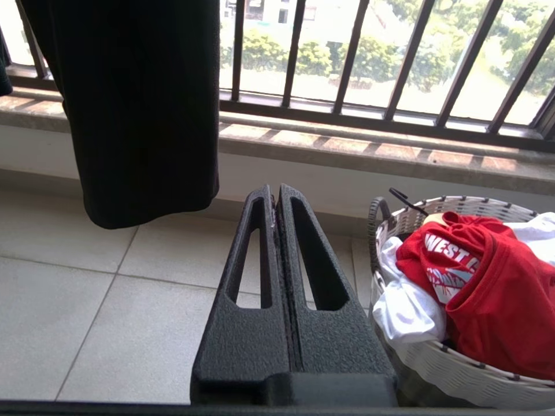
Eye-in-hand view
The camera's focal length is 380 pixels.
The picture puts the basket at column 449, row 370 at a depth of 51.5 cm.
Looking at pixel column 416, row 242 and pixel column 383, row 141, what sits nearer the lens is pixel column 416, row 242.
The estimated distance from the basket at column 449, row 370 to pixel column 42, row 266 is 87.5 cm.
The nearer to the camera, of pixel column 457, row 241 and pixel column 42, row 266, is pixel column 457, row 241.
